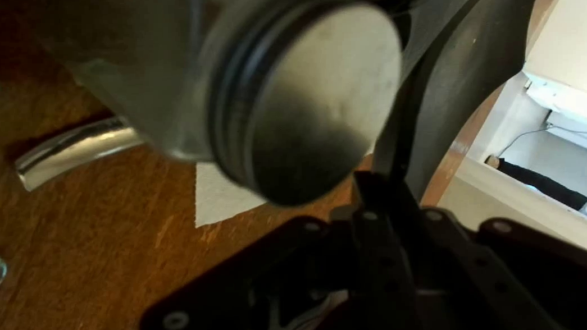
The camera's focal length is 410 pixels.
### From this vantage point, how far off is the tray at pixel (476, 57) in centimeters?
16.8 cm

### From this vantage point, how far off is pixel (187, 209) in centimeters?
21.6 cm

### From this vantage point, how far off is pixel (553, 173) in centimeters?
398.1 cm

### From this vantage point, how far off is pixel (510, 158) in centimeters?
384.7 cm

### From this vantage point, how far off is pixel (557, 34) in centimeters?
223.9 cm

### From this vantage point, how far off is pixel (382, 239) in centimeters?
11.0 cm

